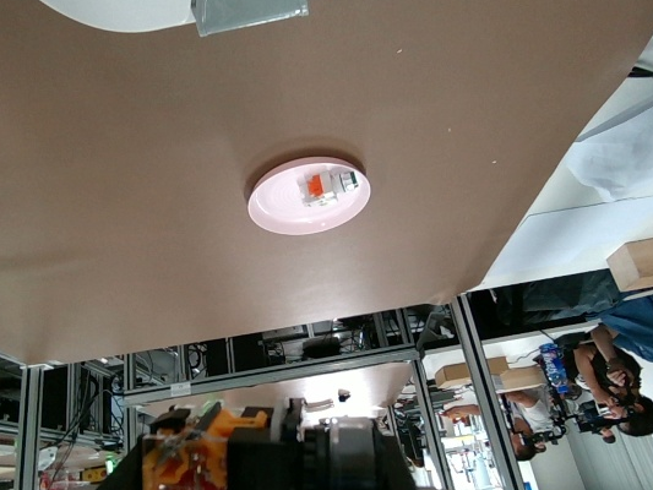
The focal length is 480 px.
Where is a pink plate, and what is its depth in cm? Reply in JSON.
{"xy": [278, 211], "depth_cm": 72.1}
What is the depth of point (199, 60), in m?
0.467
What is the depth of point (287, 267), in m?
0.924
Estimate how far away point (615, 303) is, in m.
2.017
